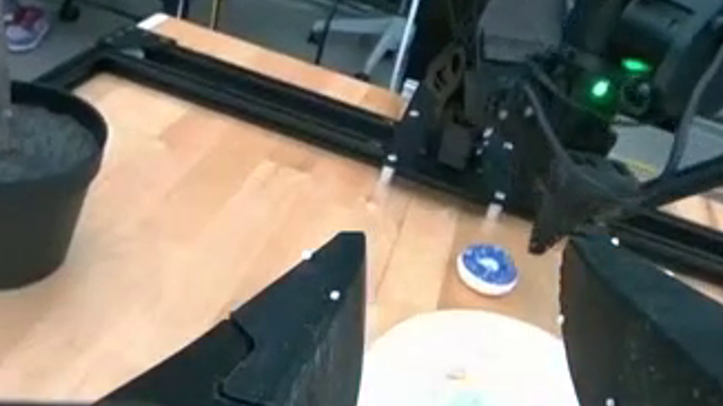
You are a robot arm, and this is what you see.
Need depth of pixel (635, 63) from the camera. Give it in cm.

That's 45.4 cm.

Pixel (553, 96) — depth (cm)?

50.5 cm.

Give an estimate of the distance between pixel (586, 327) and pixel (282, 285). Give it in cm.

Around 3.6 cm, point to point.

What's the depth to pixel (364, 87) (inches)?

The depth is 32.8 in.

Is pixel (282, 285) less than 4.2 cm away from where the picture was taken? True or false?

false

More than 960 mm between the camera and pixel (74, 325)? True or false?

false

